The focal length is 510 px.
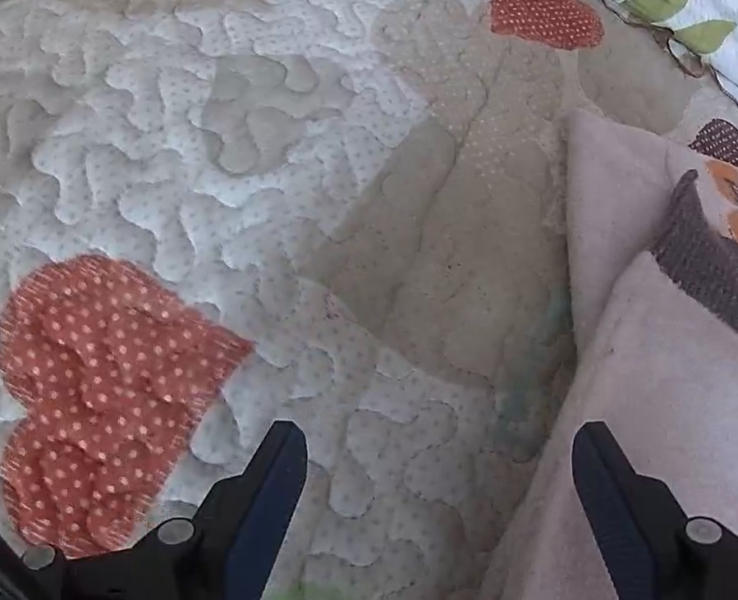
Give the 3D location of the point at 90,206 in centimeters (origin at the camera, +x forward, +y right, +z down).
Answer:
(15.5, -9.8, -3.2)

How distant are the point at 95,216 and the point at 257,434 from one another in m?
0.092

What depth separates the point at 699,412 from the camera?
14.3cm

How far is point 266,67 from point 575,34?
7.78 inches

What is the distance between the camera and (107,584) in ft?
0.219

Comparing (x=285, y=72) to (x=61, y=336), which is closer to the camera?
(x=61, y=336)

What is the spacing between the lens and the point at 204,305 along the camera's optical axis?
0.496ft

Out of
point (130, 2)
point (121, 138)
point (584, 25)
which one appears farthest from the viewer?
point (584, 25)

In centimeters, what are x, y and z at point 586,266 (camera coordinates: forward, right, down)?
(19.6, 9.0, -1.4)

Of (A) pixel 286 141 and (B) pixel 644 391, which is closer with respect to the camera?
(B) pixel 644 391

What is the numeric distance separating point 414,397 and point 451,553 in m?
0.052

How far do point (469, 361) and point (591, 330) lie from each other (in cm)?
5.2

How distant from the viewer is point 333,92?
197mm

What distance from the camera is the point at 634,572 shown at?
0.069 m

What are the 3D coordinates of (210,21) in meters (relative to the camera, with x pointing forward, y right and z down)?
(0.197, -0.076, -0.125)

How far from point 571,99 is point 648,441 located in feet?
0.619

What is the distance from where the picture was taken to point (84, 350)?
0.138m

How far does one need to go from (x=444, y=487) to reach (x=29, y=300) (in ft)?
0.481

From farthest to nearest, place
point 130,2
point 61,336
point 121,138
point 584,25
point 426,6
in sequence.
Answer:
1. point 584,25
2. point 426,6
3. point 130,2
4. point 121,138
5. point 61,336

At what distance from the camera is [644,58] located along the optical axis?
0.906 ft

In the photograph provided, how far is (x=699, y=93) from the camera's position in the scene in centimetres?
28.0

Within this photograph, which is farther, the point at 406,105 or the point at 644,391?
the point at 406,105

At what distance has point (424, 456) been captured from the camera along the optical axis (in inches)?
5.99
